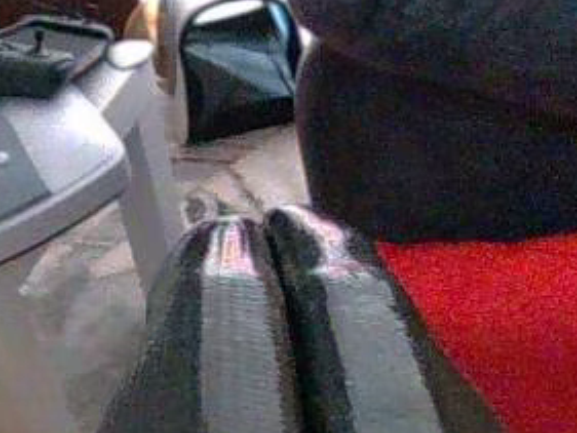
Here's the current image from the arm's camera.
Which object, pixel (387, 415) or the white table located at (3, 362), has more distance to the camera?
The white table located at (3, 362), by depth.

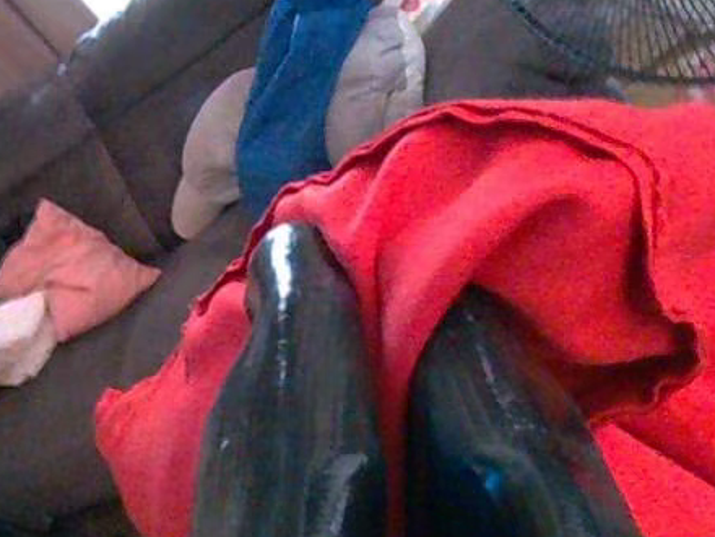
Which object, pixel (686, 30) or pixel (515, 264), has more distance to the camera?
Pixel (686, 30), by depth.

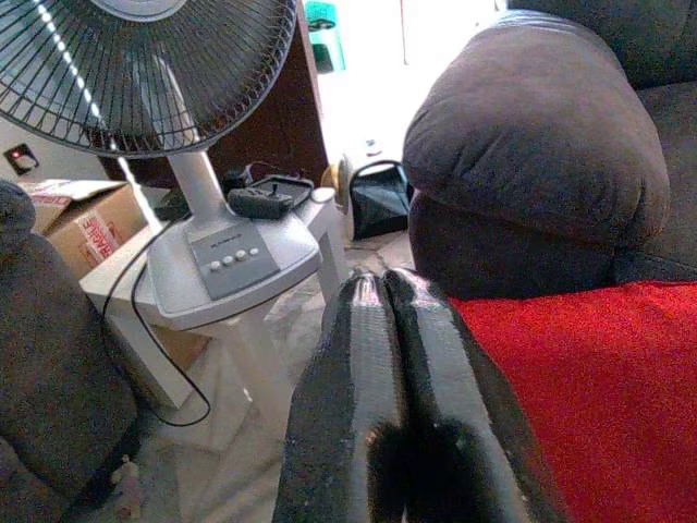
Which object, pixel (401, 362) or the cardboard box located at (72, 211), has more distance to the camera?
The cardboard box located at (72, 211), by depth.

